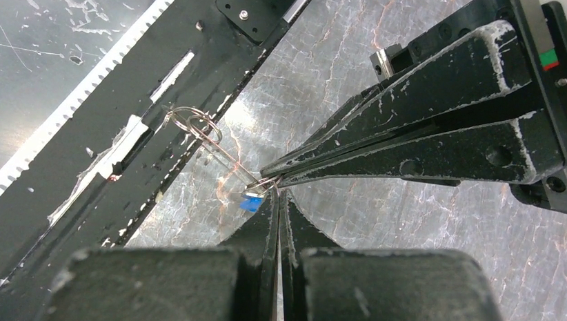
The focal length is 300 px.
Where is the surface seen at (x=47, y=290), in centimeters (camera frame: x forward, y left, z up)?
(29.8, 23.8, -13.1)

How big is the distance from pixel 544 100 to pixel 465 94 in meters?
0.021

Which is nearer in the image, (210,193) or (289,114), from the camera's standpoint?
(210,193)

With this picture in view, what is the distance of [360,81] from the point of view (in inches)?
16.08

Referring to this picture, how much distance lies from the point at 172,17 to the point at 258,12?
10.0cm

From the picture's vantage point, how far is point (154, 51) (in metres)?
0.326

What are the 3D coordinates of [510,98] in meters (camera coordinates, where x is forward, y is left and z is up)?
(0.098, -0.075, 0.020)

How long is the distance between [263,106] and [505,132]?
0.295m

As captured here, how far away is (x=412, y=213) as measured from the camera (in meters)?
0.432

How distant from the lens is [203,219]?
34.4cm

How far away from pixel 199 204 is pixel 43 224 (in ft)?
0.497

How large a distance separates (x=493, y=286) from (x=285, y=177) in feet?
1.655

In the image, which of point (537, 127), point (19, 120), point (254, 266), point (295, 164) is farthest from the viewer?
point (19, 120)

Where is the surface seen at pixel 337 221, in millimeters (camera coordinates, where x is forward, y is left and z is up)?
(395, -72, -80)

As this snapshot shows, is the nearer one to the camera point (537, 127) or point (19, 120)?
point (537, 127)

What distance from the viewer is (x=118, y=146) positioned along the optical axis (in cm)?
31.6

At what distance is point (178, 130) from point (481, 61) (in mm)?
304

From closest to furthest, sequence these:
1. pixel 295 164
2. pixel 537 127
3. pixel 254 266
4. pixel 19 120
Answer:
pixel 254 266 → pixel 537 127 → pixel 295 164 → pixel 19 120

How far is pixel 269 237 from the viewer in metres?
0.087

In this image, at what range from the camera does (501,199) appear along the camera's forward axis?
486 millimetres

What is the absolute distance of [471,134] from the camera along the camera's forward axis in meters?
0.103

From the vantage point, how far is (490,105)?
0.336 feet

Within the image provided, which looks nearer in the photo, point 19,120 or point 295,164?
point 295,164
